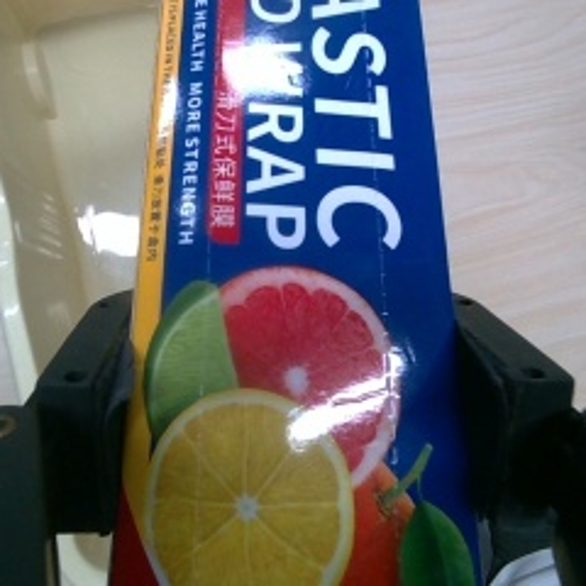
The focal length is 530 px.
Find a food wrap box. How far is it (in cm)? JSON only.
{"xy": [296, 474], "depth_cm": 7.8}
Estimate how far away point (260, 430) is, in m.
0.08
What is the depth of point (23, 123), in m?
0.31
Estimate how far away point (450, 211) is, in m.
0.42
